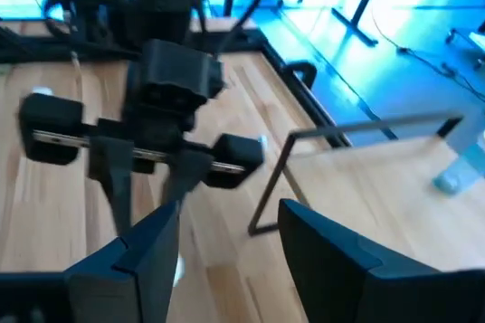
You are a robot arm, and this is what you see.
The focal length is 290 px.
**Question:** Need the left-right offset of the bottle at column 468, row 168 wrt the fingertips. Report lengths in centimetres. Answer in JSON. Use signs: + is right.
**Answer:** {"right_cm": 21.4}

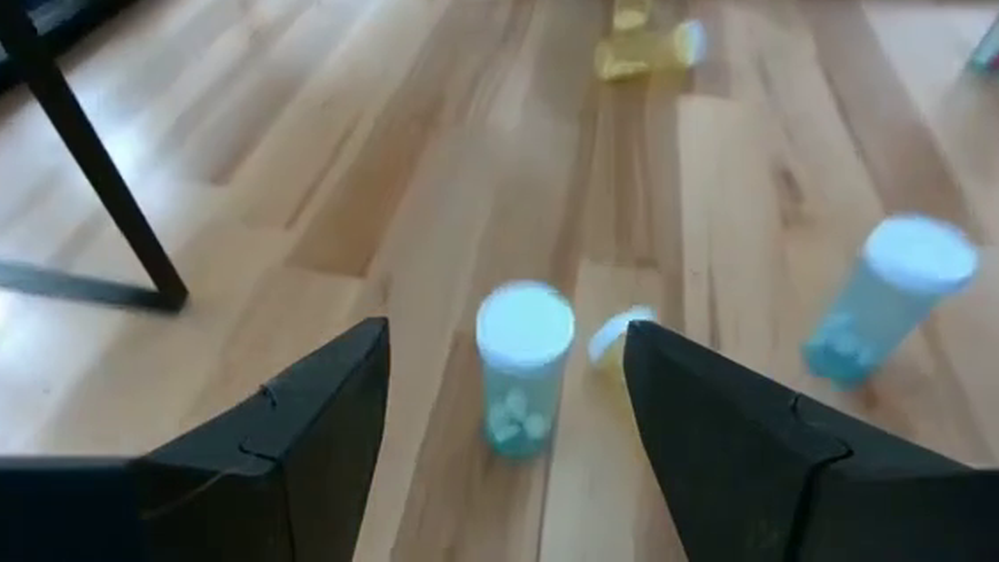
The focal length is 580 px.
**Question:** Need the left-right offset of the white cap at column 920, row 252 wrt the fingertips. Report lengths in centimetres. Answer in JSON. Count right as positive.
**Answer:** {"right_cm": 12.2}

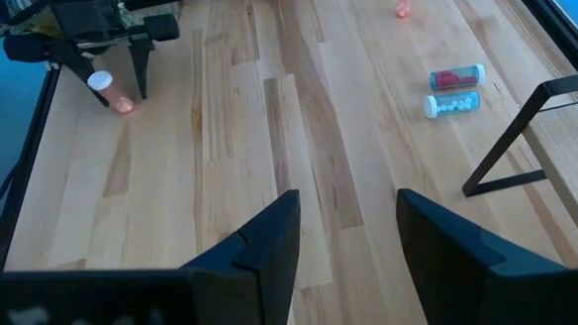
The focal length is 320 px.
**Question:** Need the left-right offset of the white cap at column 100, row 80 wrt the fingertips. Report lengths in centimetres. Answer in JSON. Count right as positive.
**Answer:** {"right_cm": -29.0}

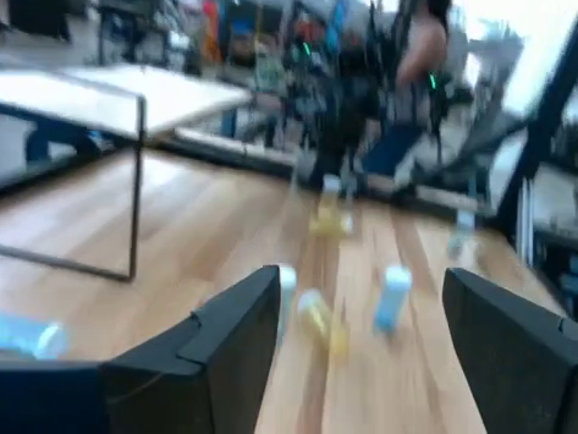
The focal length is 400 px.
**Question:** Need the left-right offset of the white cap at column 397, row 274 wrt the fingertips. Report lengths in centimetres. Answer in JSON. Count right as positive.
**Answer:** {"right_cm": 5.2}

